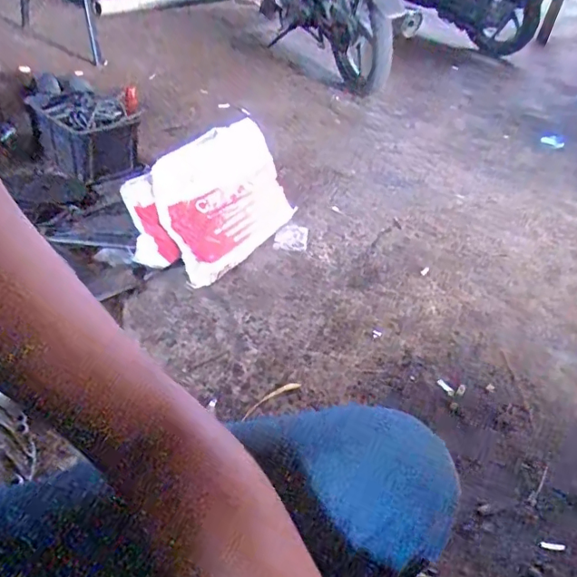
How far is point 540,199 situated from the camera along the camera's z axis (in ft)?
6.154

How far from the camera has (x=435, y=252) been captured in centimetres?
151.1

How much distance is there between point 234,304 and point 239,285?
0.073 meters

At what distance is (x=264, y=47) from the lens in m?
2.644

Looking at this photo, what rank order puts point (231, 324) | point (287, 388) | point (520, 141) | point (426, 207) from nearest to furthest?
point (287, 388), point (231, 324), point (426, 207), point (520, 141)

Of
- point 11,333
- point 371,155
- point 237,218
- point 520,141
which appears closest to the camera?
point 11,333

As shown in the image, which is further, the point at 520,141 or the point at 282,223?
the point at 520,141

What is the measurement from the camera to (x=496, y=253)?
5.065 feet

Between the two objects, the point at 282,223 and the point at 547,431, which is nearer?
the point at 547,431

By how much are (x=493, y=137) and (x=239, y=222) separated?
57.13 inches

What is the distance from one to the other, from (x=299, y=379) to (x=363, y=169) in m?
1.008

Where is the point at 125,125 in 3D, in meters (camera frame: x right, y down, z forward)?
(-0.495, -0.495, 1.576)

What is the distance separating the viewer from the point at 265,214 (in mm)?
1418

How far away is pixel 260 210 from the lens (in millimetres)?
1411

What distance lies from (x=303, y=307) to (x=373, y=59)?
5.350 feet

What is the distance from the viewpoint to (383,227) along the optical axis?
157.2 cm

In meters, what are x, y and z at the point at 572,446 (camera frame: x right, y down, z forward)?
(0.573, 0.319, 1.043)

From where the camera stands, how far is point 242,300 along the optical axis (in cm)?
123.4

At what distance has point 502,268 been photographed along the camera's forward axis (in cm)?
148.7

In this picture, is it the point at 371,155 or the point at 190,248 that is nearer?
the point at 190,248

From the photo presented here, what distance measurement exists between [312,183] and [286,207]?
0.381m

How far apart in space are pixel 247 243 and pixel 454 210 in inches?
29.52

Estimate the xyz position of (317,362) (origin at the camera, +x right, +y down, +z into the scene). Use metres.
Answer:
(0.062, 0.160, 1.121)
